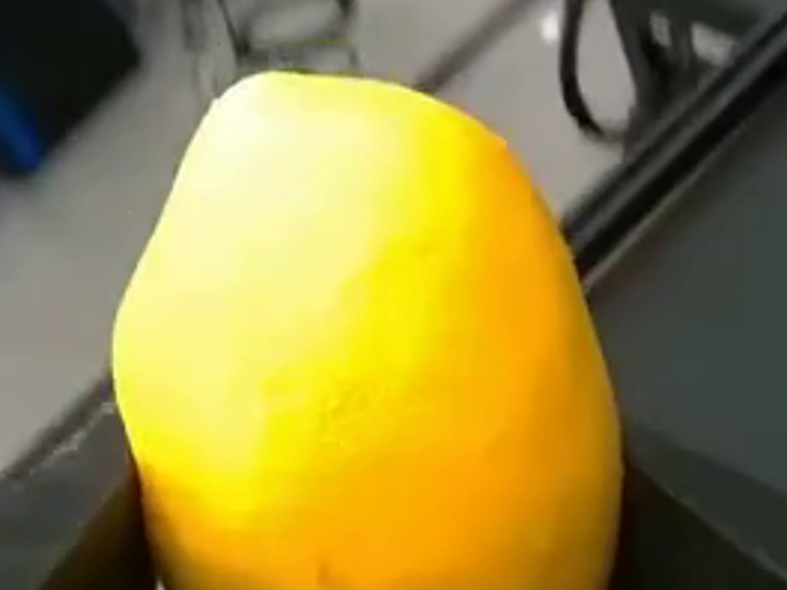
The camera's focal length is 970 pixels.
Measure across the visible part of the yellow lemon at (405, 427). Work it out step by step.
Real size ~ 5.0 cm
Opposite edges: (124, 304), (615, 520)
Size in pixels = sqrt((615 - 124)**2 + (520 - 304)**2) = 536 px
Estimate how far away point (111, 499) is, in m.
0.08
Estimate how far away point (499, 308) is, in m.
0.08
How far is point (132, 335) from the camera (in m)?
0.10
